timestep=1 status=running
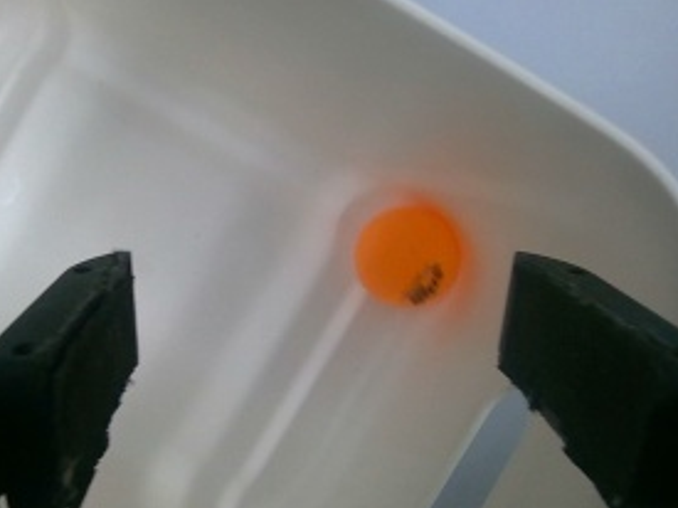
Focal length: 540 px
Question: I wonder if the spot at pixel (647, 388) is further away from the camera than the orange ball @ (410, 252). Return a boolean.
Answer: false

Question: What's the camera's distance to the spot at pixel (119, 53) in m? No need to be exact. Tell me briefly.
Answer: Roughly 0.23 m.

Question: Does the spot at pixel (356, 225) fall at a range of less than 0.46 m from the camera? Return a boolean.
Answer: true

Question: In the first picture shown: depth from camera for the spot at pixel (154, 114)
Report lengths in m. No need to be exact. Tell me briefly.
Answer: Roughly 0.23 m.

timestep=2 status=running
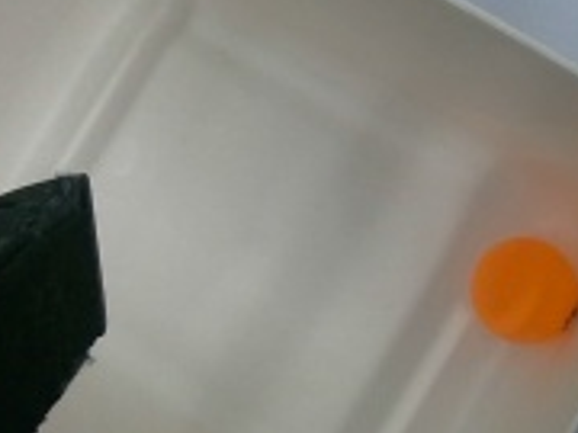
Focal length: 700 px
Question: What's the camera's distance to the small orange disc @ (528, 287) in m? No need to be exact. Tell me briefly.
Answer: Around 0.26 m.

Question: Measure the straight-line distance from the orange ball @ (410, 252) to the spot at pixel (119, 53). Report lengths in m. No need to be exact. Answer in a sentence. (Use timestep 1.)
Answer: The distance is about 0.16 m.

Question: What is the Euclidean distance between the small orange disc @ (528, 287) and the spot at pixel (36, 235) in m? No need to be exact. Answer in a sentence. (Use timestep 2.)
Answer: They're about 0.22 m apart.

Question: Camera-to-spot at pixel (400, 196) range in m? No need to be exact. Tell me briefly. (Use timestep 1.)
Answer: Somewhere near 0.24 m.

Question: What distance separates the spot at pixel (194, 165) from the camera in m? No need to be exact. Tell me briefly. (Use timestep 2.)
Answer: Close to 0.31 m.

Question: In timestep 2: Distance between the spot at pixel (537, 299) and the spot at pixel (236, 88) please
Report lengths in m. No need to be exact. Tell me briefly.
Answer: approx 0.16 m

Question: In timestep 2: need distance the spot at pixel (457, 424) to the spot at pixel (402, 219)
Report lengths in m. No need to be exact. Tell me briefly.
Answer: Somewhere around 0.09 m.

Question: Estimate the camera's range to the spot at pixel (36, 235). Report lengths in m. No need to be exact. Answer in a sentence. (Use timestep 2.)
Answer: The camera is 0.08 m from the spot at pixel (36, 235).

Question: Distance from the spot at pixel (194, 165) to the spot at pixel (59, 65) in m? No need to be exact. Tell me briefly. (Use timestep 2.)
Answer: 0.07 m

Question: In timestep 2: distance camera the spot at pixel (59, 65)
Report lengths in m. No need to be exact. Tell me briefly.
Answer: Estimated at 0.32 m.

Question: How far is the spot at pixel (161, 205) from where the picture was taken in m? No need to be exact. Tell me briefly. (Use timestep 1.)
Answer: Depth: 0.23 m.

